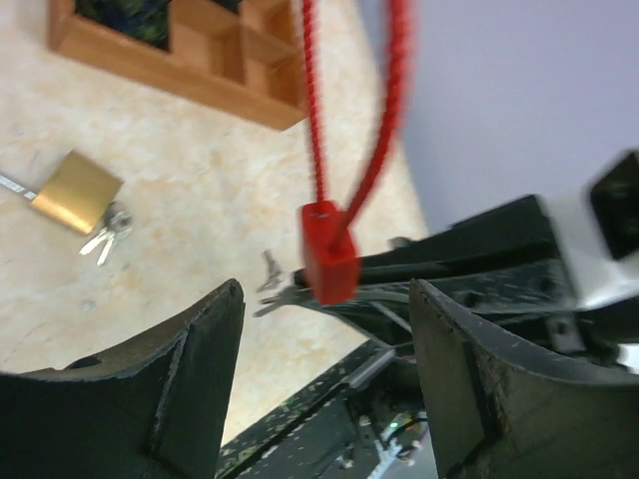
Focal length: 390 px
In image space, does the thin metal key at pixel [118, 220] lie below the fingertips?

no

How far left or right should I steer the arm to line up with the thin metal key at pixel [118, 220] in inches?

left: 6.9 in

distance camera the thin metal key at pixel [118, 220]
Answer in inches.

12.8 in

